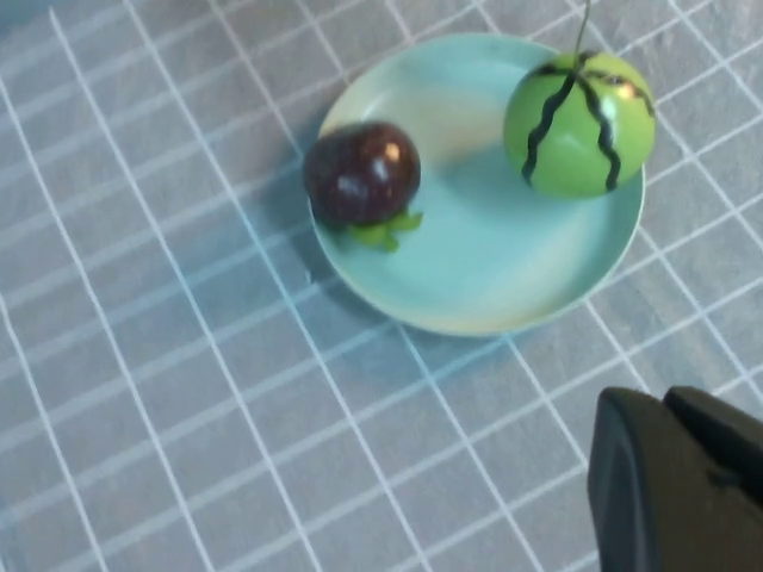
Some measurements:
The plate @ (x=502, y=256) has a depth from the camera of 0.43 m.
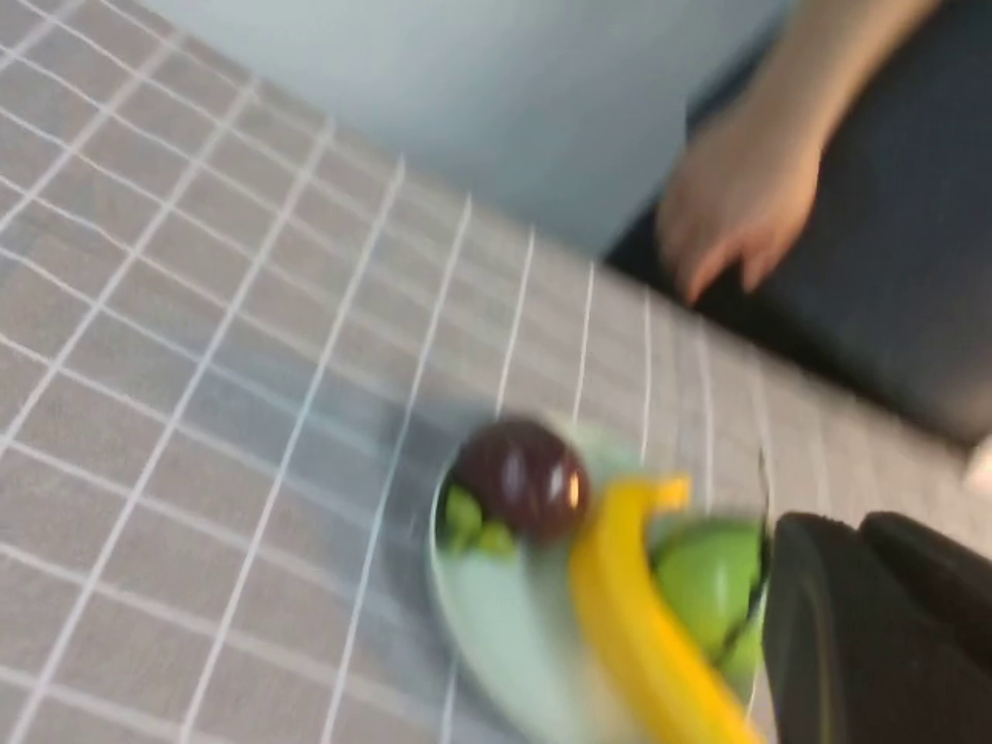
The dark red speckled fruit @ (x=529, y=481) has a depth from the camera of 0.45 m.
